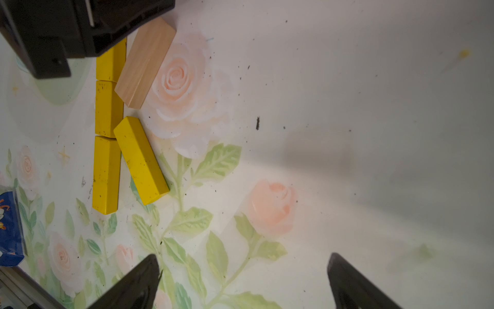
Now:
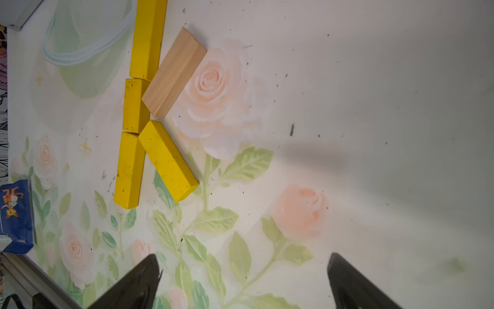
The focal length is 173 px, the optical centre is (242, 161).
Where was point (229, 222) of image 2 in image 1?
[205, 221]
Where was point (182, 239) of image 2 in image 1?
[161, 242]
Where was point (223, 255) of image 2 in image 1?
[202, 256]
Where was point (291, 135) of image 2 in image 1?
[257, 129]
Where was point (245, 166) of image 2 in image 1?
[216, 164]
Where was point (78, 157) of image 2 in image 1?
[58, 166]
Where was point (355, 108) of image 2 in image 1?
[318, 96]
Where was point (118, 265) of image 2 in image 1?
[104, 272]
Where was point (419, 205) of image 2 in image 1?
[386, 193]
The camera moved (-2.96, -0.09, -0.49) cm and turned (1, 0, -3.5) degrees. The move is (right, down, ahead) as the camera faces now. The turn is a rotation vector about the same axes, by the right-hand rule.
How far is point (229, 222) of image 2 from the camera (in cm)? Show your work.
Match in image 1: (205, 221)
Lens distortion: small
Without the rotation = (205, 221) rotated by (-1, 0, 3.5) degrees = (201, 222)
Disparity in x = 201 - 229 = -28 px
Pixels from centre = 201 - 242 = -41 px
Depth = (focal length * move right - pixels from centre * move ahead) / disparity = (173 * (-2.96) - (-41) * (-0.49)) / (-28) = (-512.08 - 20.09) / (-28) = -532.17 / (-28) = 19.0 cm
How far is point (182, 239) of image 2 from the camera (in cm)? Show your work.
Match in image 1: (161, 242)
Lens distortion: small, but non-square pixels can throw off triangulation
Depth: about 21.4 cm
